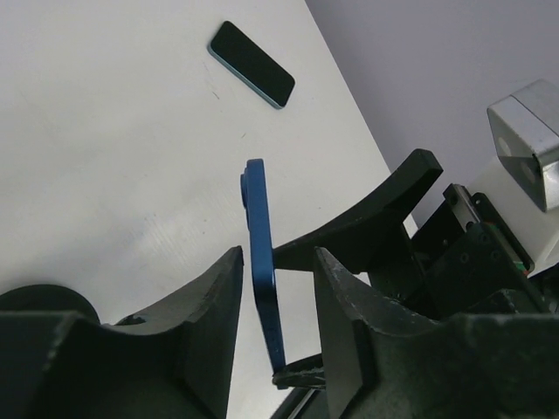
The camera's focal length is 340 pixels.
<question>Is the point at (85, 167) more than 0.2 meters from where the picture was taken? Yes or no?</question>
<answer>Yes</answer>
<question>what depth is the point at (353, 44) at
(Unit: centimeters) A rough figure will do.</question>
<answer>68 centimeters</answer>
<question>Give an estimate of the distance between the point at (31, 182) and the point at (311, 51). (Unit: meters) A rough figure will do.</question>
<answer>0.50 meters</answer>
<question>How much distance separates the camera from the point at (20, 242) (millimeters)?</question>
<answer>333 millimeters</answer>
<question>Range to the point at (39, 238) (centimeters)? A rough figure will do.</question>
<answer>34 centimeters</answer>
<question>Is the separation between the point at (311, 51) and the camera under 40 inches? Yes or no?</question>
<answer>Yes</answer>
